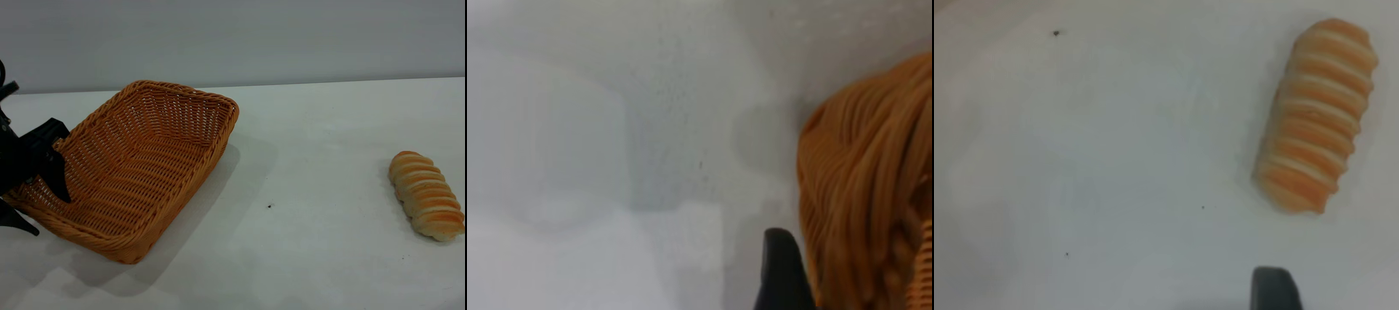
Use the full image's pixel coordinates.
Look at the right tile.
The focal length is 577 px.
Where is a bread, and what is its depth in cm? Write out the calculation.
Position in the image: (1317, 118)
Edges: (1288, 211), (1345, 21)
Size in the image = √((1345 − 1288)² + (211 − 21)²) = 198 px
True size ≈ 14.7 cm
Distance from the camera = focal length × true size ÷ size in the image = 577 × 14.7 ÷ 198 = 42.8 cm
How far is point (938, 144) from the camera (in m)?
0.432
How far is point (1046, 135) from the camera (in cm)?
43.5
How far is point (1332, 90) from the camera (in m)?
0.402
